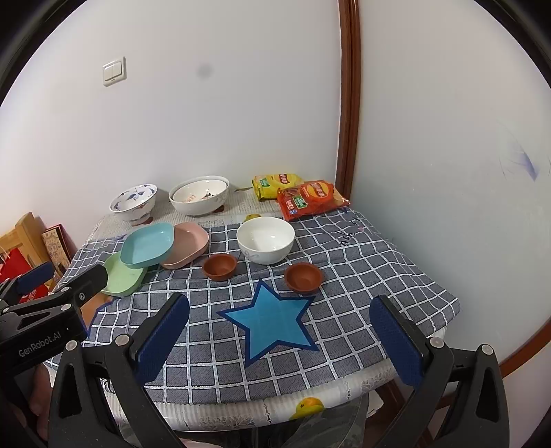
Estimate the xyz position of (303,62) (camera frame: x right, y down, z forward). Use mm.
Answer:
(79, -586, 546)

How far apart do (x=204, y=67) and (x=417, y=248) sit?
0.852 metres

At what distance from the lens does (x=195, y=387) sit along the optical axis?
0.236 meters

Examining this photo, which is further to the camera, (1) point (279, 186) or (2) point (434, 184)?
(1) point (279, 186)

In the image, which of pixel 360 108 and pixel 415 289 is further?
pixel 360 108

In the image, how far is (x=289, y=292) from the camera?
387 millimetres

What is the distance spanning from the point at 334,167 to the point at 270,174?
0.874 ft

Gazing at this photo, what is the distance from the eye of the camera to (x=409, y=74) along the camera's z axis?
0.363 meters

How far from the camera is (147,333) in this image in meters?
0.070

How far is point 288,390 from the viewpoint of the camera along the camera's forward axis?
0.240 metres

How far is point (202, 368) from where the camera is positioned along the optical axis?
0.865 feet

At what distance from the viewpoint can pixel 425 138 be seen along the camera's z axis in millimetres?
403

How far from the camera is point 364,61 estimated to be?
19.69 inches

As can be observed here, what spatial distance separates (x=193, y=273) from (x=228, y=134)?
1.550 feet

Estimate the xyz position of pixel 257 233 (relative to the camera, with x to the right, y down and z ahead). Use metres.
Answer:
(-0.052, -0.003, 0.489)

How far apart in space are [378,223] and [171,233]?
64.1 centimetres

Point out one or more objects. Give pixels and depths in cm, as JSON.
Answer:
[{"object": "green plate", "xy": [124, 273], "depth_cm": 40.5}, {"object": "blue square plate", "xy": [148, 245], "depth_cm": 44.4}, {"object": "white bowl", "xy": [265, 239], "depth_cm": 48.9}, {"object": "blue star", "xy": [271, 320], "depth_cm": 33.9}, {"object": "grey checked cloth", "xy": [362, 275], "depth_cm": 41.4}, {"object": "pink plate", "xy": [189, 243], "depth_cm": 49.7}]

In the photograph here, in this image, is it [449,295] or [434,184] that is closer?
[449,295]
